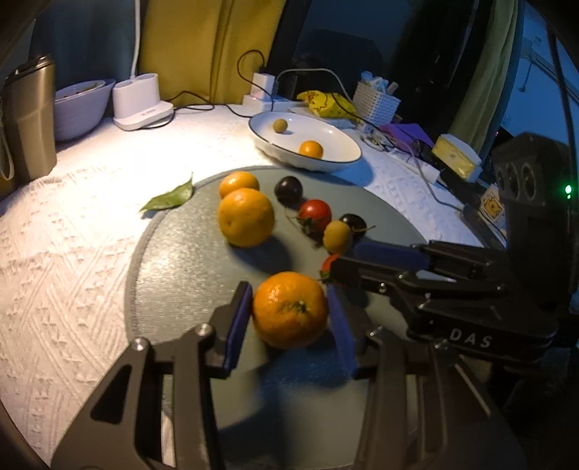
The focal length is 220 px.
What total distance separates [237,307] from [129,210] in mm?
150

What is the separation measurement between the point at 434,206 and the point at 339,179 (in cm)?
19.4

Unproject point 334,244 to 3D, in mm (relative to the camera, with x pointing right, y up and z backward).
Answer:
(38, -9, -179)

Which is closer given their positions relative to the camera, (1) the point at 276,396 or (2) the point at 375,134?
(1) the point at 276,396

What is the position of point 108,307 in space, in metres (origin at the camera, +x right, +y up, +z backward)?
(-0.121, -0.050, -0.106)

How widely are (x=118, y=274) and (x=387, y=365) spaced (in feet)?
0.557

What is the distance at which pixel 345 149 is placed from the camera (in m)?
0.343

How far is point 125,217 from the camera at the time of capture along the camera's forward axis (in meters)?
0.159

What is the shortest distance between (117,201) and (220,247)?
12.0 centimetres

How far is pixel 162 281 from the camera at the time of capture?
13.3cm

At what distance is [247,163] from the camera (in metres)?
0.265

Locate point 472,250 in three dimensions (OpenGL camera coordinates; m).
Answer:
(0.142, -0.013, -0.127)

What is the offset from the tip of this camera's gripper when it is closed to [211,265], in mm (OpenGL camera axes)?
(-55, 11, -23)

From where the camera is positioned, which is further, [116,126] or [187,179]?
[116,126]

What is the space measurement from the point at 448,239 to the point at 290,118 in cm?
33.4

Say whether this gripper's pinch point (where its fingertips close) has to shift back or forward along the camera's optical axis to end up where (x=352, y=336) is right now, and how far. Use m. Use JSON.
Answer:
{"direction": "back", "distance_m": 0.055}

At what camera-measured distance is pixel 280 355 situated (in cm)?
12.3

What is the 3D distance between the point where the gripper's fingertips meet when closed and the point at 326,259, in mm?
46

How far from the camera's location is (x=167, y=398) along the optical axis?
0.084 metres

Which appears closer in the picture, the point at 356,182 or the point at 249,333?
the point at 249,333

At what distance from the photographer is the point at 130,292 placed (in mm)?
119

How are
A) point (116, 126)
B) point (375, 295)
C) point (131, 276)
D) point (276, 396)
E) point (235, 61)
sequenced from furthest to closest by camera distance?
1. point (235, 61)
2. point (116, 126)
3. point (375, 295)
4. point (131, 276)
5. point (276, 396)

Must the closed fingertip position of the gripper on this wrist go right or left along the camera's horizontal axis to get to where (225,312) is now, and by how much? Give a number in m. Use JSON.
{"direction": "left", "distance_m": 0.028}

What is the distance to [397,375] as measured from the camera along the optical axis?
0.171 ft

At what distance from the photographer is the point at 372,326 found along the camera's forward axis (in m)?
0.080

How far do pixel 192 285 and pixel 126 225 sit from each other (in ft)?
0.281

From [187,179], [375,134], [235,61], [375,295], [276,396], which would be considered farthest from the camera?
[375,134]
